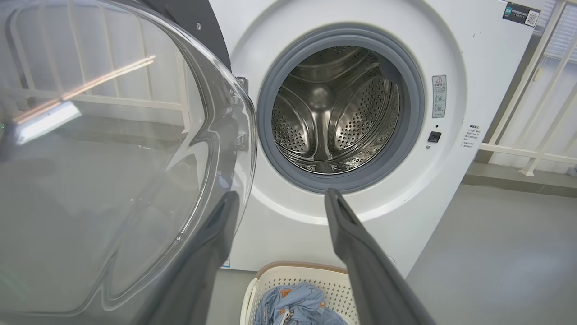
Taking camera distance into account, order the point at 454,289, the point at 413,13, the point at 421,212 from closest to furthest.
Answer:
the point at 413,13, the point at 421,212, the point at 454,289

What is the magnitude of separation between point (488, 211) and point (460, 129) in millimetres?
970

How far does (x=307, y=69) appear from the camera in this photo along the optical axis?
2.166 ft

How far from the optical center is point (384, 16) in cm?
34.6

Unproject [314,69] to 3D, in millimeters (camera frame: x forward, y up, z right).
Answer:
(662, 264, 81)

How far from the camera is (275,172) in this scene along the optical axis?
0.48 meters

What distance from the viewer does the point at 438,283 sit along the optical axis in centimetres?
64.7

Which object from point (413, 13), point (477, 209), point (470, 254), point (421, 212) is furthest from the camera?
point (477, 209)

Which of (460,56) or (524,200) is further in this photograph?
(524,200)

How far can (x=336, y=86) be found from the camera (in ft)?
2.27

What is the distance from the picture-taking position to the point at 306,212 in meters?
0.52

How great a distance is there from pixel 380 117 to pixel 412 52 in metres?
0.39

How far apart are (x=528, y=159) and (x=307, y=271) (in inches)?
65.14

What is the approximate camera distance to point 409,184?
48.5cm

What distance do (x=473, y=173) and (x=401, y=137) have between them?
4.008 feet

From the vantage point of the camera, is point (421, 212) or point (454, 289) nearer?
point (421, 212)

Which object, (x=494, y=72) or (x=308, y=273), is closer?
(x=494, y=72)

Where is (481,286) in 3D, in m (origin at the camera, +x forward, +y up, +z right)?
(0.654, -0.404, 0.605)

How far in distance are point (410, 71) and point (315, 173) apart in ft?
0.94

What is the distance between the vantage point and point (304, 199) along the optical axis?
51.1 centimetres

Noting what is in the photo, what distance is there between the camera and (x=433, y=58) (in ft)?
1.22

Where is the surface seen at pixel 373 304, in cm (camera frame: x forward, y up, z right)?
(5.6, -3.8, 2.2)

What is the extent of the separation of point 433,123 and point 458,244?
2.171 feet
